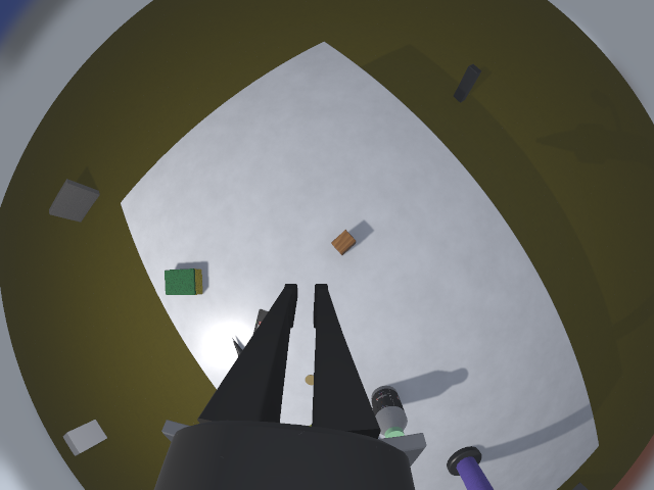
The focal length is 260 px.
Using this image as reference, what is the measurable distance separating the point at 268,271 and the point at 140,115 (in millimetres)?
1918

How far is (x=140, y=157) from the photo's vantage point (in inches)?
54.03

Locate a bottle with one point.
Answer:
[388, 411]

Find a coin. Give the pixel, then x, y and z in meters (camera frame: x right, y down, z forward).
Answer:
(310,380), at (-0.034, 0.276, 0.473)

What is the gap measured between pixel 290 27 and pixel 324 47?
136.0cm

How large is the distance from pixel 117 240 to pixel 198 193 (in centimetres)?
135.2

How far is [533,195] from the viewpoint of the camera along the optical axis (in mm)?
1107

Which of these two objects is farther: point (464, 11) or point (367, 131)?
point (464, 11)

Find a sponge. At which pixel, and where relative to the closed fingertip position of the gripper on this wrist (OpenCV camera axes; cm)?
[183, 282], offset (-29.4, 5.0, 31.8)

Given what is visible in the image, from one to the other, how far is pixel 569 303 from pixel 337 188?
1.574m

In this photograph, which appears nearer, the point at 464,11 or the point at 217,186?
the point at 217,186

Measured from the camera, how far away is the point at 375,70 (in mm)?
1276

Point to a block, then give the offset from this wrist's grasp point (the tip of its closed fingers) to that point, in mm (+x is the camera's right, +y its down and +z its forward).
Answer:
(343, 242), offset (44, -35, 287)

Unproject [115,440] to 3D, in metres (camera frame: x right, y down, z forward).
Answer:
(-1.764, 1.636, 1.160)

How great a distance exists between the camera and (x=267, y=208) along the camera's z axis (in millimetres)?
523

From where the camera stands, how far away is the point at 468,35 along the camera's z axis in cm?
126.6

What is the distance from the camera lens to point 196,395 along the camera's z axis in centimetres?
115.5

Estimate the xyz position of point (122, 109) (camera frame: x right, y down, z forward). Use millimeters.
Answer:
(-1751, -1157, 1479)

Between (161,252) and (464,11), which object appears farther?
(464,11)

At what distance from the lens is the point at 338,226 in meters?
0.505

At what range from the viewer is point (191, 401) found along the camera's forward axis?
115.3 cm
